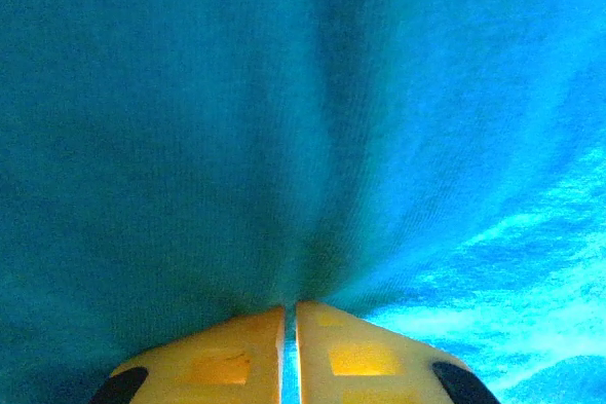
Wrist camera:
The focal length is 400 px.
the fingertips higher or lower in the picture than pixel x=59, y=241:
lower
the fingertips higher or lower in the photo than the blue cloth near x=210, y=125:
lower
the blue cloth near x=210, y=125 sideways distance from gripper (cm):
1.3 left
